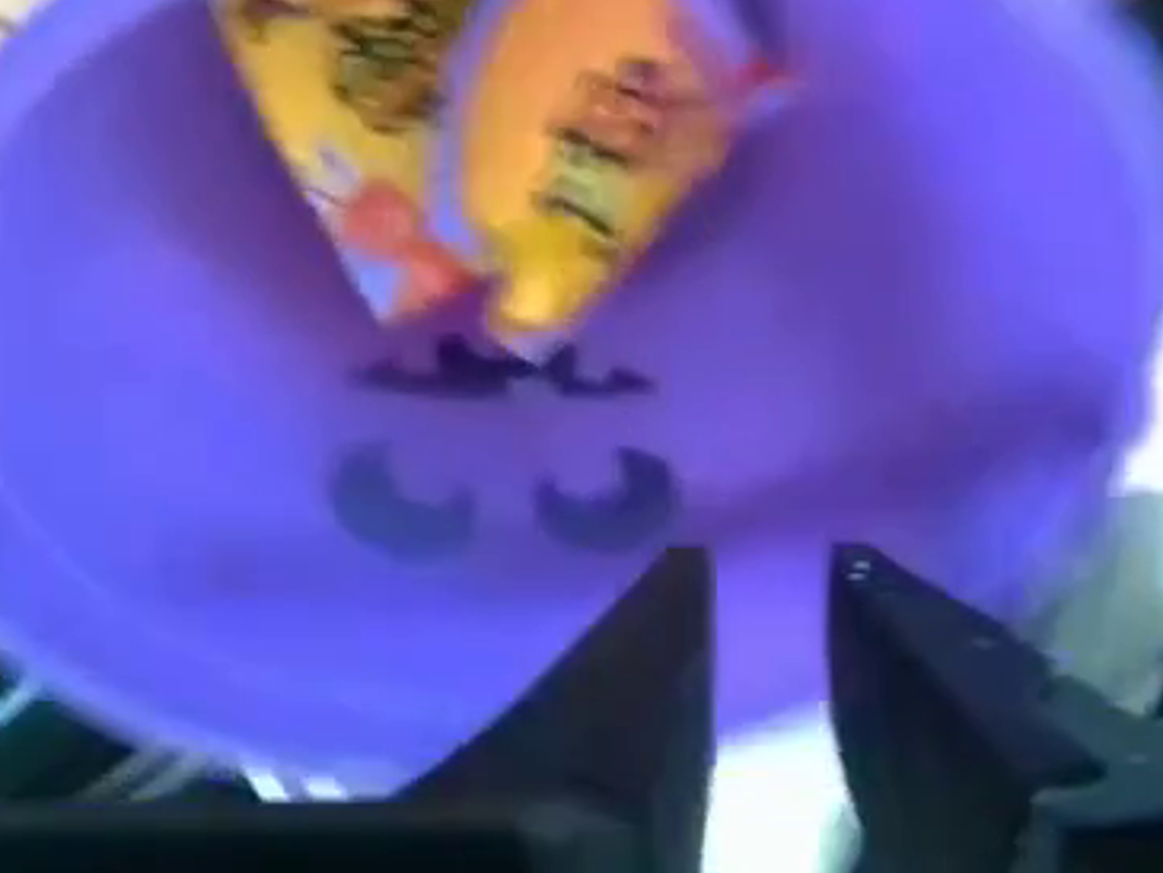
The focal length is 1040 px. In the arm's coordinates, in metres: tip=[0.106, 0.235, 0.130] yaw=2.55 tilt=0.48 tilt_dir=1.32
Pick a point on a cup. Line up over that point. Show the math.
Cup: pixel (125, 473)
Where the gripper would land: (669, 170)
Error right in the picture ~ -0.079 m
Error up in the picture ~ -0.013 m
Picture right, in the arm's axes = (cos(yaw), sin(yaw)) = (cos(2.55), sin(2.55)) = (-0.830, 0.558)
Picture up, in the arm's axes = (-sin(yaw), cos(yaw)) = (-0.558, -0.830)
Move = error right * picture right + error up * picture up = -0.079 * (-0.830, 0.558) + (-0.013) * (-0.558, -0.830) = (0.073, -0.033) m
New position = tip + move = (0.106, 0.235) + (0.073, -0.033) = (0.179, 0.202) m
Length of the move = sqrt(0.073**2 + (-0.033)**2) = 0.080 m
Lined up already (within 0.02 m)? 0.080 >= 0.02, so no
